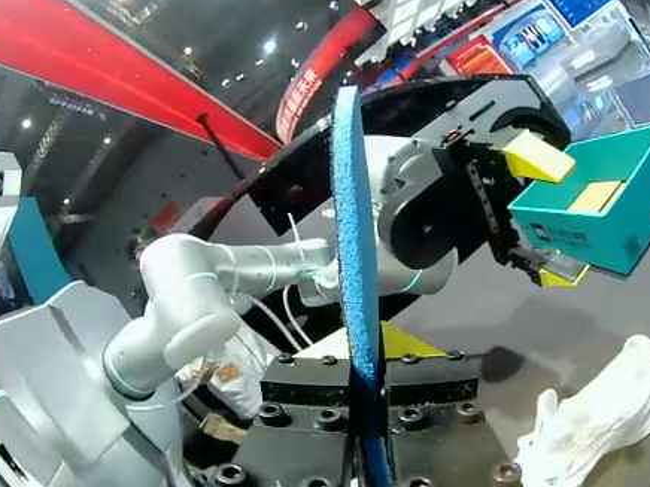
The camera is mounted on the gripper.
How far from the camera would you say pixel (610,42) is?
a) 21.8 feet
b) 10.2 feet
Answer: b
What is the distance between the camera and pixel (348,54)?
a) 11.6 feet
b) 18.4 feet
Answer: b
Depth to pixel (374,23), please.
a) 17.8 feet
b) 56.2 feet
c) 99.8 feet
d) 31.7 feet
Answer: a
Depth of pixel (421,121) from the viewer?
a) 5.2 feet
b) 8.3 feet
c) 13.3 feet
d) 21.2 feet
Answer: b
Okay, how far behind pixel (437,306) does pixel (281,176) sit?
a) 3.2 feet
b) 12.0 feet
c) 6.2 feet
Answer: c
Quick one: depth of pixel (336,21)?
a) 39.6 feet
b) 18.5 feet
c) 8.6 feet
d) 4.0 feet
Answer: b
